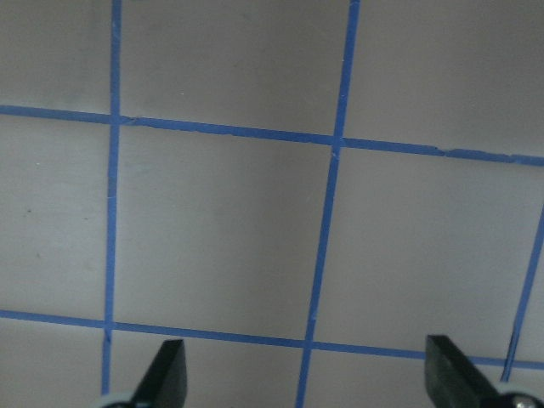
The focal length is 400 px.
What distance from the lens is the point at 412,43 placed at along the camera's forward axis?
15.76 inches

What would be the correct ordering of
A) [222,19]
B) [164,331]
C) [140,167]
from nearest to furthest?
[222,19], [140,167], [164,331]

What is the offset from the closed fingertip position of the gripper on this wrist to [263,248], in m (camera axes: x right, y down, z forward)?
(-0.024, -0.007, 0.287)

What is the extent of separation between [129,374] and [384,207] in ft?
1.196

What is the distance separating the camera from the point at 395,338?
1.531 feet

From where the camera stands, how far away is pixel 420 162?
0.424 meters

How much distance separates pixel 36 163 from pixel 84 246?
0.343ft

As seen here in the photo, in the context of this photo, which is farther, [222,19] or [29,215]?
[29,215]

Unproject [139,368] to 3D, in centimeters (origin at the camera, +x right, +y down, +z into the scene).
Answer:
(-16.3, 20.0, 48.0)

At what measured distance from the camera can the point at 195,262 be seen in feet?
1.483

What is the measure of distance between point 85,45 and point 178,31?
97mm

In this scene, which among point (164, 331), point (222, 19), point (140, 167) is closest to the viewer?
point (222, 19)

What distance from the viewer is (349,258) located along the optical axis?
17.62 inches

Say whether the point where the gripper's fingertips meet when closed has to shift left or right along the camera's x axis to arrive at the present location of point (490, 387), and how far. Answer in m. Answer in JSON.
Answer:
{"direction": "right", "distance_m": 0.049}

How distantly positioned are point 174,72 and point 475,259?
0.387 metres

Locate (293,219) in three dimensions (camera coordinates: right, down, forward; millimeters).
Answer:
(22, 17, 440)

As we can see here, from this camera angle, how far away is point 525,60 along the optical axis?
1.317ft

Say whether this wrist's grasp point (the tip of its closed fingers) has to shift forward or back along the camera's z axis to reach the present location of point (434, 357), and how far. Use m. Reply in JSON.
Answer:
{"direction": "back", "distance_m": 0.024}

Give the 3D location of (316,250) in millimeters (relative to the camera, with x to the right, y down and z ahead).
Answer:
(48, 52, 446)

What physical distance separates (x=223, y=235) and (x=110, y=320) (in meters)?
0.174

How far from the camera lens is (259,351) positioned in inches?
18.63

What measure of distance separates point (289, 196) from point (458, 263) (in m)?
0.206

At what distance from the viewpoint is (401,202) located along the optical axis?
0.433 m

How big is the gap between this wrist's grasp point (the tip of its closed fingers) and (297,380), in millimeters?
357

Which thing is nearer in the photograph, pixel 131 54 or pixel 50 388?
pixel 131 54

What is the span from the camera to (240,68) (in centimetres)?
40.8

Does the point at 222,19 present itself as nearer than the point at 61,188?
Yes
